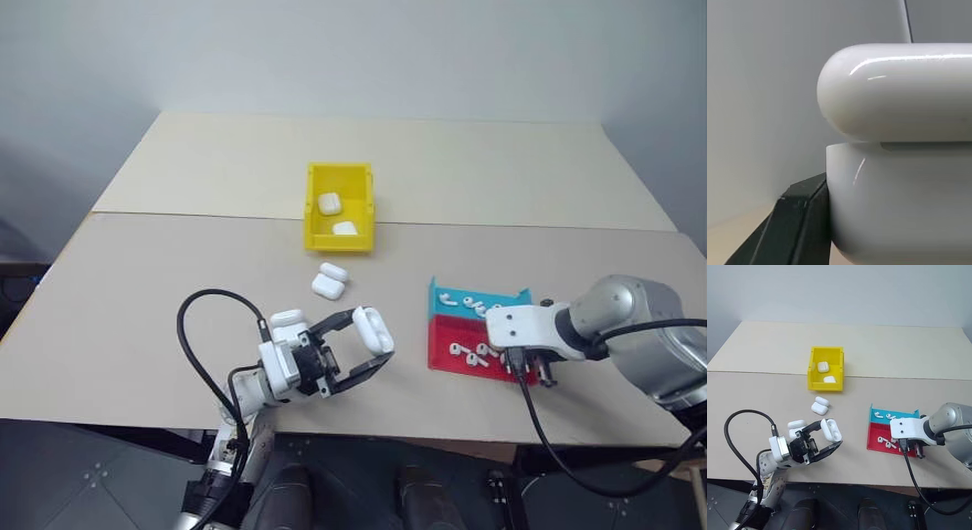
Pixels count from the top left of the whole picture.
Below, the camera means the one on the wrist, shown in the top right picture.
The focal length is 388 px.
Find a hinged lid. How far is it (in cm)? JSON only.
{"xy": [937, 91], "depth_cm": 7.4}
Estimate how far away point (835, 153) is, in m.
0.088
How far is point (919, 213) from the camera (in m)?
0.086
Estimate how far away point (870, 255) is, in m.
0.087
